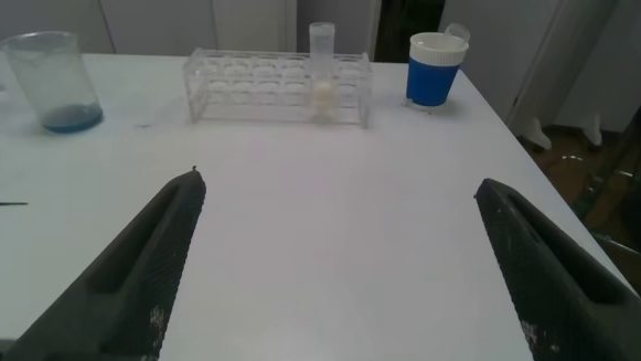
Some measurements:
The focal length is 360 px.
What is the longest measurement of the cup at (42, 53)? -> 4.7 in
What's the camera's distance to the cup at (42, 53)? -> 15.4 in
